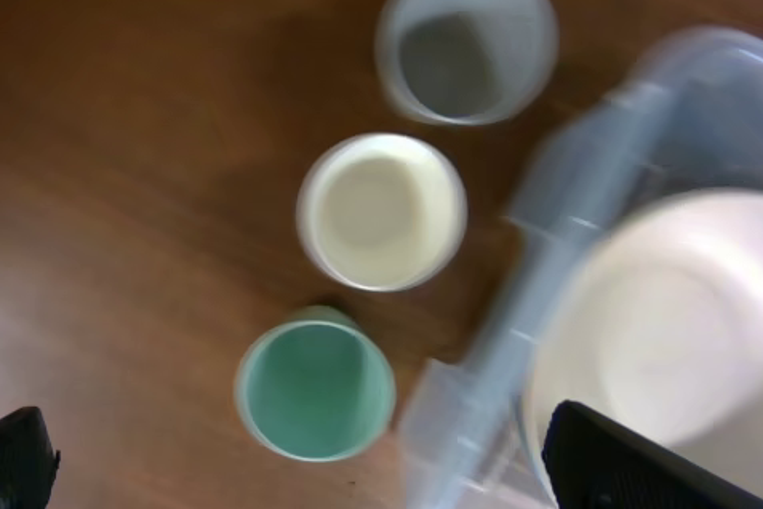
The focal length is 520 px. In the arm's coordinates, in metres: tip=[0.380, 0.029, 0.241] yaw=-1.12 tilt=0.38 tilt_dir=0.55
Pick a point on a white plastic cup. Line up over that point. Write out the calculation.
White plastic cup: at (466, 42)
Spot straight below the gripper: (319, 269)
Offset right in the picture ≈ 0.090 m
Offset up in the picture ≈ 0.144 m
Picture right, in the arm's axes = (cos(yaw), sin(yaw)) = (cos(-1.12), sin(-1.12)) = (0.436, -0.900)
Picture up, in the arm's axes = (-sin(yaw), cos(yaw)) = (0.900, 0.436)
Move = offset right × picture right + offset up × picture up = 0.090 × (0.436, -0.900) + 0.144 × (0.900, 0.436) = (0.169, -0.018) m
Goal = tip + move = (0.380, 0.029) + (0.169, -0.018) = (0.549, 0.011) m
Distance to move = √(0.169² + (-0.018)²) = 0.170 m
Lined up to begin with (within 0.02 m)? 0.170 ≥ 0.02, so no
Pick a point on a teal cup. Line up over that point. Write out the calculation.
Teal cup: at (315, 389)
Spot straight below the gripper: (319, 269)
Offset right in the picture ≈ 0.000 m
Offset up in the picture ≈ -0.073 m
Picture right, in the arm's axes = (cos(yaw), sin(yaw)) = (cos(-1.12), sin(-1.12)) = (0.436, -0.900)
Picture up, in the arm's axes = (-sin(yaw), cos(yaw)) = (0.900, 0.436)
Move = offset right × picture right + offset up × picture up = 0.000 × (0.436, -0.900) + (-0.073) × (0.900, 0.436) = (-0.066, -0.032) m
Goal = tip + move = (0.380, 0.029) + (-0.066, -0.032) = (0.314, -0.003) m
Distance to move = √((-0.066)² + (-0.032)²) = 0.073 m
Lined up to begin with (within 0.02 m)? 0.073 ≥ 0.02, so no
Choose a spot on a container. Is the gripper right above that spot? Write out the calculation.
Container: at (679, 151)
Spot straight below the gripper: (319, 269)
Offset right in the picture ≈ 0.228 m
Offset up in the picture ≈ 0.080 m
Picture right, in the arm's axes = (cos(yaw), sin(yaw)) = (cos(-1.12), sin(-1.12)) = (0.436, -0.900)
Picture up, in the arm's axes = (-sin(yaw), cos(yaw)) = (0.900, 0.436)
Move = offset right × picture right + offset up × picture up = 0.228 × (0.436, -0.900) + 0.080 × (0.900, 0.436) = (0.171, -0.170) m
Goal = tip + move = (0.380, 0.029) + (0.171, -0.170) = (0.551, -0.141) m
Distance to move = √(0.171² + (-0.170)²) = 0.241 m
Lined up (within 0.02 m)? 0.241 ≥ 0.02, so no
